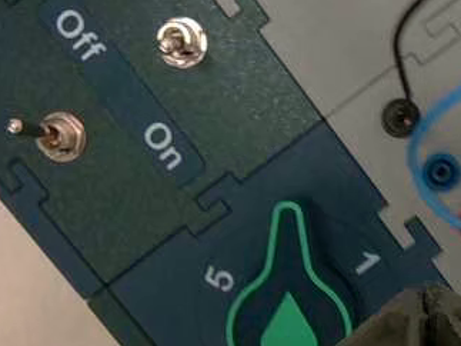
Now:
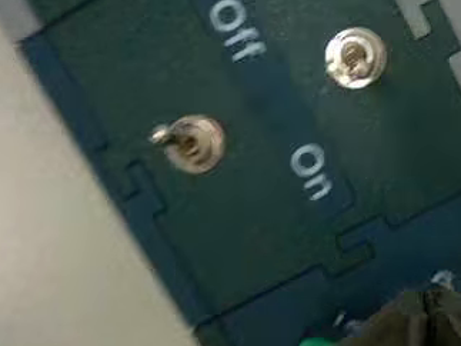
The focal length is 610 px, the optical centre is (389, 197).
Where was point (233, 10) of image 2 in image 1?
[74, 19]
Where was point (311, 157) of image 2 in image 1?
[161, 133]
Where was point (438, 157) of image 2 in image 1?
[269, 116]
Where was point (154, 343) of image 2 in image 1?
[98, 343]
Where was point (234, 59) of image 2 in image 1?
[83, 59]
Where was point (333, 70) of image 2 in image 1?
[165, 56]
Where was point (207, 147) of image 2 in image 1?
[71, 137]
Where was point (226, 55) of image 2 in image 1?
[75, 57]
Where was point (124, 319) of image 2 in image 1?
[67, 324]
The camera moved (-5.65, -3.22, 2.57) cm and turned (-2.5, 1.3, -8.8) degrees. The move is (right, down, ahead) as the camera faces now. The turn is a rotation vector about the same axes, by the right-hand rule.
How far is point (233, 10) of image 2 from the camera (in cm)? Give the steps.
In image 1: (74, 19)
Lens distortion: small
With the camera's turn undone = (74, 19) rotated by (2.5, -1.3, 8.8) degrees = (85, -61)
Shift in x = 85 − 233 = -148 px
Pixels from centre = 85 − 389 = -304 px
Depth = (focal length × move right − pixels from centre × move ahead) / shift = (610 × (-5.65) − (-304) × 2.57) / (-148) = (-3446.5 − (-781.28)) / (-148) = -2665.22 / (-148) = 18.0 cm
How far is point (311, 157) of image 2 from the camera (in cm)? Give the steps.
In image 1: (161, 133)
Lens distortion: small
With the camera's turn undone = (161, 133) rotated by (2.5, -1.3, 8.8) degrees = (158, 70)
Shift in x = 158 − 311 = -153 px
Pixels from centre = 158 − 389 = -231 px
Depth = (focal length × move right − pixels from centre × move ahead) / shift = (610 × (-5.65) − (-231) × 2.57) / (-153) = (-3446.5 − (-593.67)) / (-153) = -2852.83 / (-153) = 18.6 cm
